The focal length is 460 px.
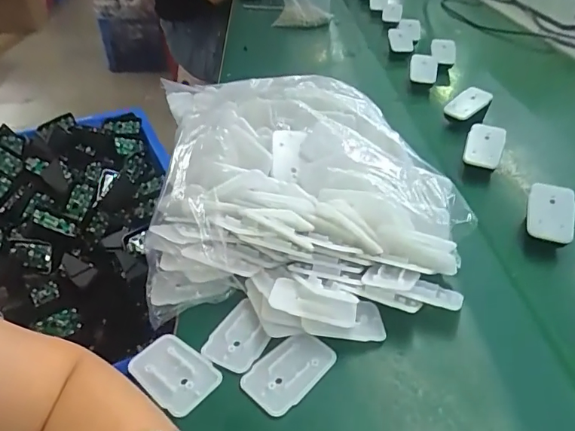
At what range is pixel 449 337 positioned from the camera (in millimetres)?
361

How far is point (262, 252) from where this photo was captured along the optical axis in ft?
1.38

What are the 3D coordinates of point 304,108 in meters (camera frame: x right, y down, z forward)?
(0.019, -0.114, 0.488)

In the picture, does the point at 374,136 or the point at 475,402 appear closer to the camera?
the point at 475,402

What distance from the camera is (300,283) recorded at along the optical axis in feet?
1.25

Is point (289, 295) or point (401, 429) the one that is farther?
point (289, 295)

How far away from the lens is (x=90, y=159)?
76.7 centimetres

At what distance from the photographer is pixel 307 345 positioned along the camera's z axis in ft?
1.20

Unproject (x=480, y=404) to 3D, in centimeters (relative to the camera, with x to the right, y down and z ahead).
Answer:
(13.4, 13.1, 31.5)

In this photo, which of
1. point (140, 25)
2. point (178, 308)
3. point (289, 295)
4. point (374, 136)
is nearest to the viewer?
point (289, 295)

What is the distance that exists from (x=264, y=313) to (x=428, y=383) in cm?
13.4

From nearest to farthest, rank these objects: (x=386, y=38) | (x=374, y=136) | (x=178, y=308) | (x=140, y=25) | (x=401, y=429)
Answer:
(x=401, y=429), (x=178, y=308), (x=374, y=136), (x=386, y=38), (x=140, y=25)

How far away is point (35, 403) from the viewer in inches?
10.98

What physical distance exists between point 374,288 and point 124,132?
632 millimetres

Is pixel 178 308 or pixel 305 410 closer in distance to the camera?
pixel 305 410

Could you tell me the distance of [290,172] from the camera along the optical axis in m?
0.46

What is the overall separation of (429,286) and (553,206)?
163mm

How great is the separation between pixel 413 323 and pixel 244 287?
0.473 feet

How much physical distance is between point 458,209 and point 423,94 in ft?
1.24

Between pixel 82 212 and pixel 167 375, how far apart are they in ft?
1.36

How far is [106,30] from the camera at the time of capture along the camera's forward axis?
2029mm

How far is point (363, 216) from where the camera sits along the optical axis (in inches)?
15.69

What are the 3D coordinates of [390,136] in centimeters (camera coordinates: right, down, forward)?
(10.1, -7.7, 44.4)
